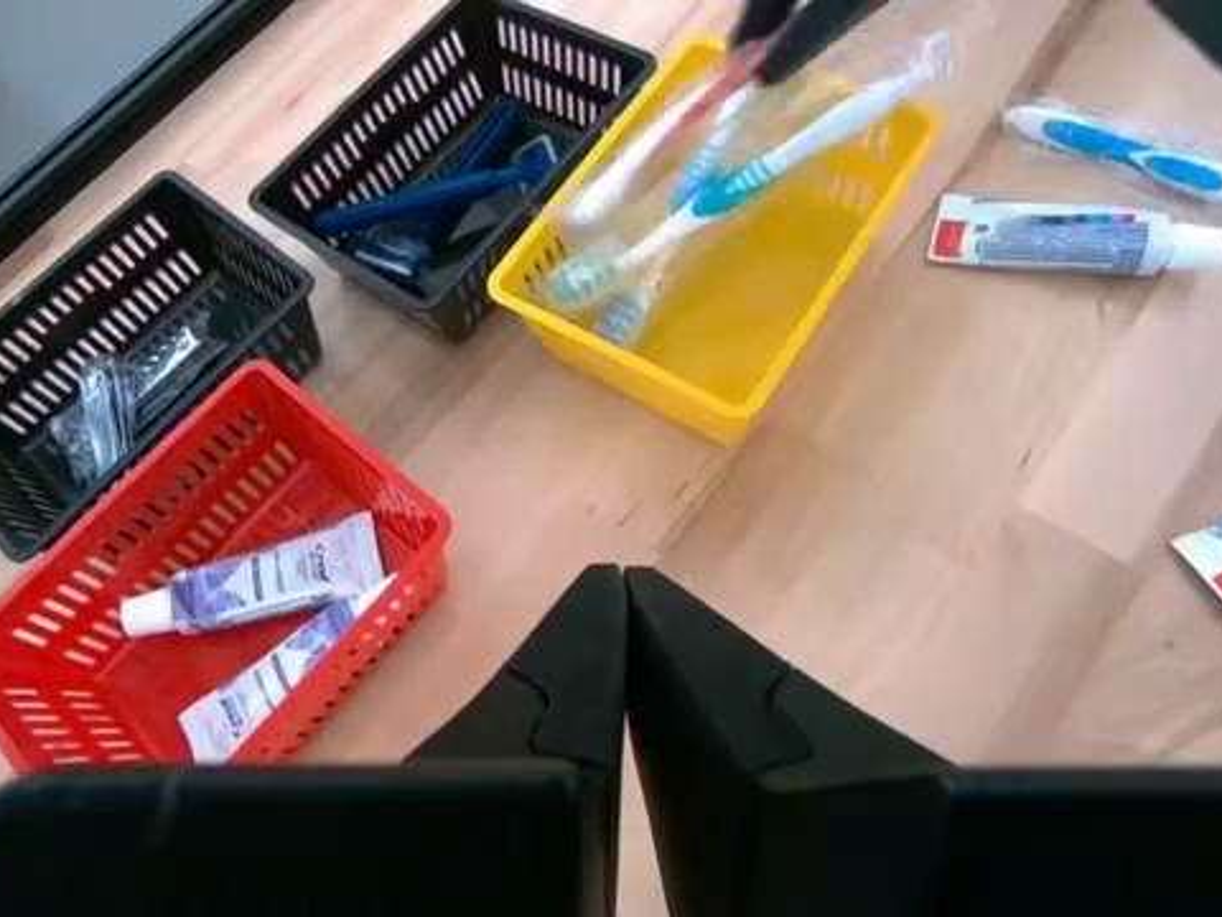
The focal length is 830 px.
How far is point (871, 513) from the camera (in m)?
0.310
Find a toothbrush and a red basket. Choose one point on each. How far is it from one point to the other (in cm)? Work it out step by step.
Toothbrush: at (602, 266), depth ≈ 32.6 cm
Red basket: at (263, 472), depth ≈ 34.2 cm
Offset in the image plane ≈ 16.1 cm
Depth offset = 34.2 - 32.6 = 1.6 cm
Total distance = √(offset in the image plane² + depth offset²) = √(16.1² + 1.6²) = 16.2 cm
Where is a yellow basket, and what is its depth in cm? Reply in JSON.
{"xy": [731, 327], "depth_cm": 35.0}
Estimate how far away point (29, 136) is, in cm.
191.5
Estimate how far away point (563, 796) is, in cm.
3.5
